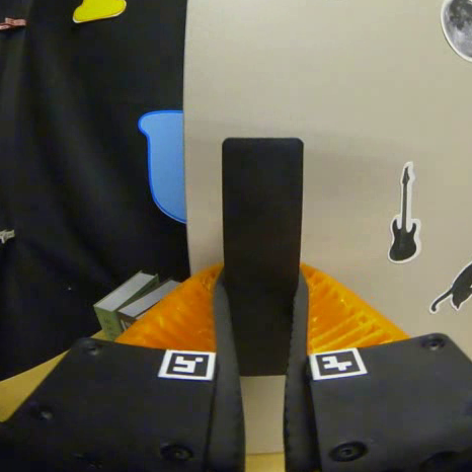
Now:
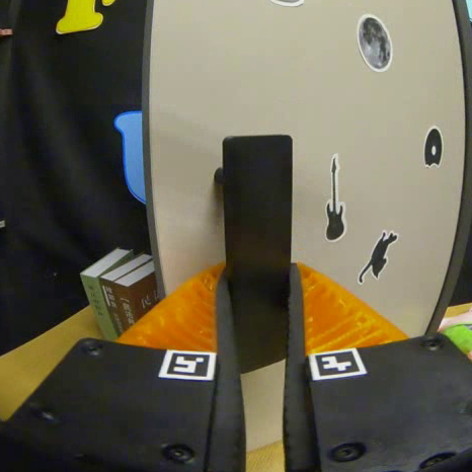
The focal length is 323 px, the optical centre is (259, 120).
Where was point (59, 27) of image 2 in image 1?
[76, 16]
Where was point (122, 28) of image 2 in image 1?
[146, 19]
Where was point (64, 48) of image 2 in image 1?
[81, 39]
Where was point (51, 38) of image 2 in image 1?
[67, 29]
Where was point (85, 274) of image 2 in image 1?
[102, 306]
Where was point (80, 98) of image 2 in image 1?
[99, 95]
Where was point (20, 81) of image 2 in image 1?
[33, 76]
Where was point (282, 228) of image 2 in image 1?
moved
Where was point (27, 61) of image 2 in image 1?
[41, 54]
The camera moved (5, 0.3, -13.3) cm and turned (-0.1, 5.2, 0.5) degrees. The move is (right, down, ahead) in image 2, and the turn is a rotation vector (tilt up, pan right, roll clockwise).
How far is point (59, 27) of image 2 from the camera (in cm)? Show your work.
Match in image 1: (76, 16)
Lens distortion: too large to triangulate
Estimated depth ~ 86.8 cm
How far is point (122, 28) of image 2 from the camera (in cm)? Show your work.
Match in image 1: (146, 19)
Lens distortion: too large to triangulate
Estimated depth ~ 85.6 cm
